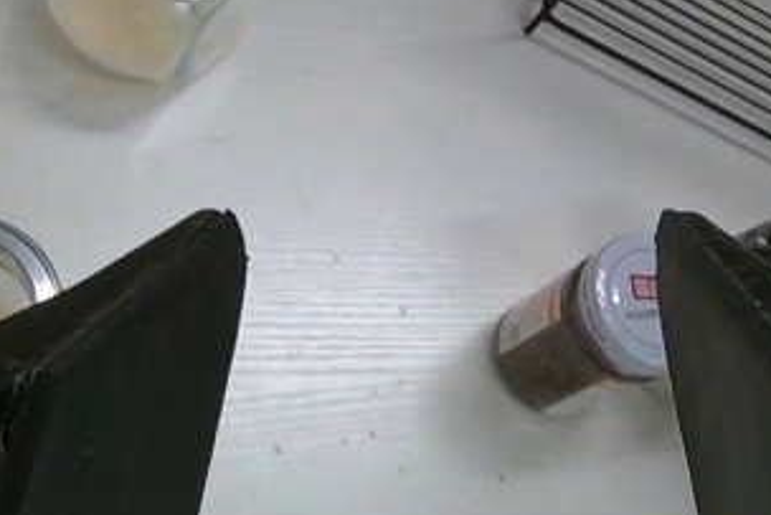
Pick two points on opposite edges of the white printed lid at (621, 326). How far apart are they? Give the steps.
Actual size ≈ 5.8 cm
Endpoints: (613, 241), (626, 377)
Size in pixels = √((626 − 613)² + (377 − 241)²) = 137 px
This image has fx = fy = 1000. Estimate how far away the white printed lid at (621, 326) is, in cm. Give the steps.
Depth = focal length × actual size / size in pixels = 1000 × 5.8 / 137 = 42.3 cm
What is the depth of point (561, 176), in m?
0.563
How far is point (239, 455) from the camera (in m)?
0.415
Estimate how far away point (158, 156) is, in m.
0.461
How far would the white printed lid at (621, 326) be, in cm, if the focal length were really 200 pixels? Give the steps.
Depth = focal length × actual size / size in pixels = 200 × 5.8 / 137 = 8.5 cm
